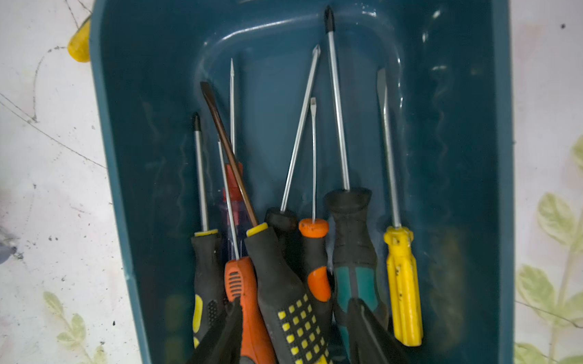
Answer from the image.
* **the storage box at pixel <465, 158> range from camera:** 104mm
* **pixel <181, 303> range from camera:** 140mm
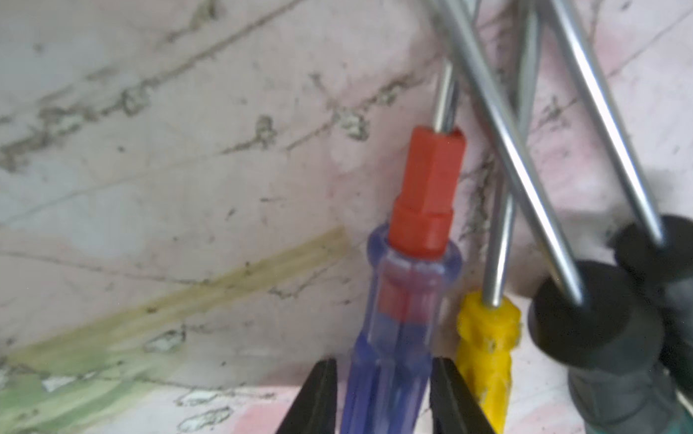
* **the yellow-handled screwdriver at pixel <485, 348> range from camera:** 85mm
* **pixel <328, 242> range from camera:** 82mm
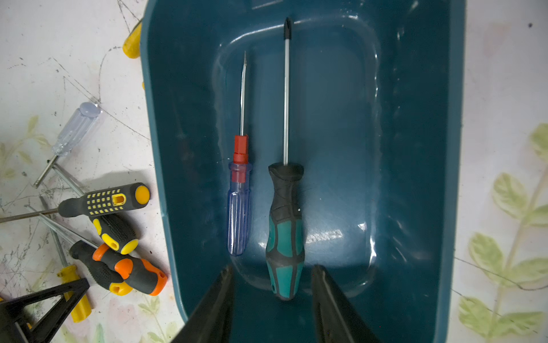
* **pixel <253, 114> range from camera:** 171mm
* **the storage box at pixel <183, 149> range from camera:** 144mm
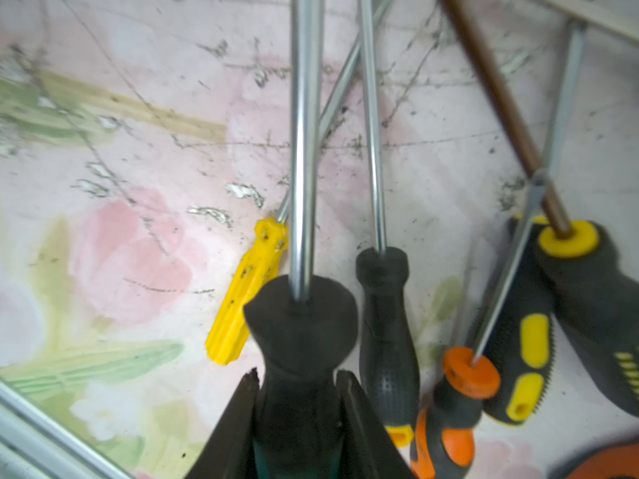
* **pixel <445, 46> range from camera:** 104mm
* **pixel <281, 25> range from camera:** 100mm
